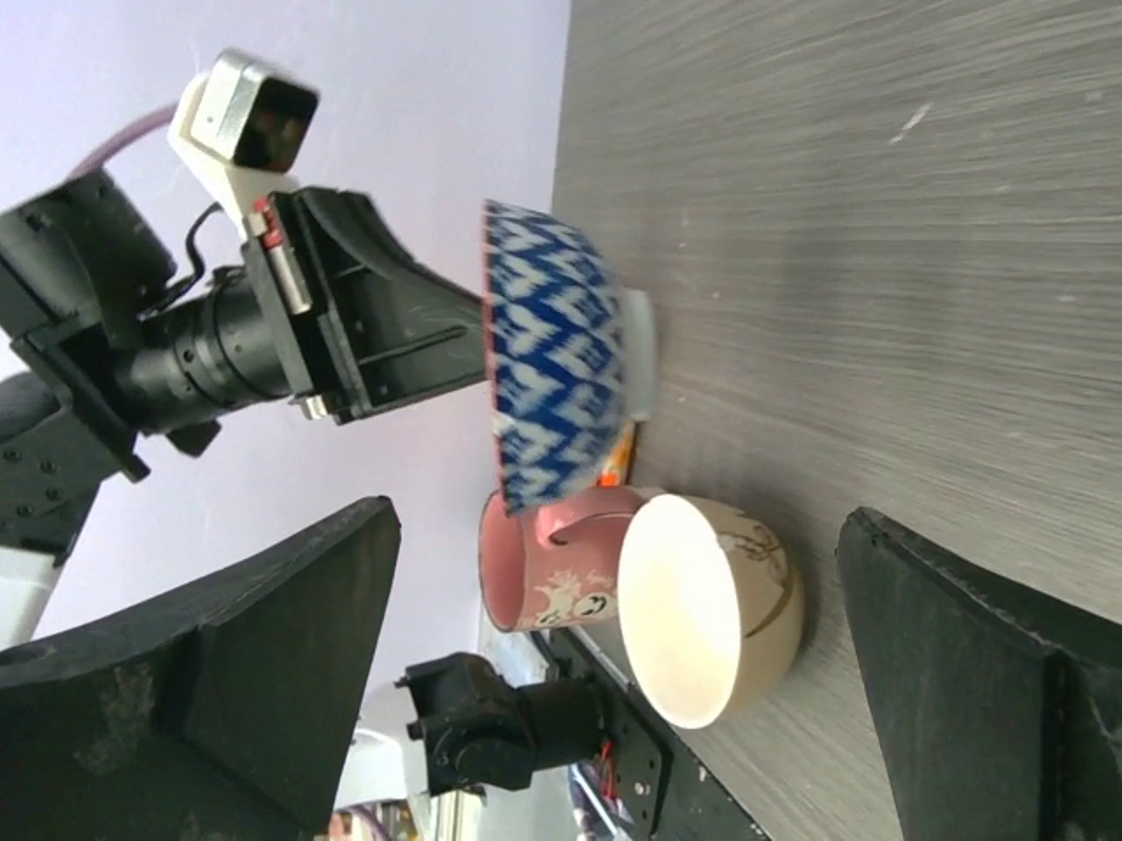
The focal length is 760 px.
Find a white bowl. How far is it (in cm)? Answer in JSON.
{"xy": [702, 684], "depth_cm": 40.4}
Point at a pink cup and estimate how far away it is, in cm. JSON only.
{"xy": [547, 547], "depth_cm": 42.7}
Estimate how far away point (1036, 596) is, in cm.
9.8
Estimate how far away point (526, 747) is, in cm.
51.8
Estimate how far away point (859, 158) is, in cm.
36.0
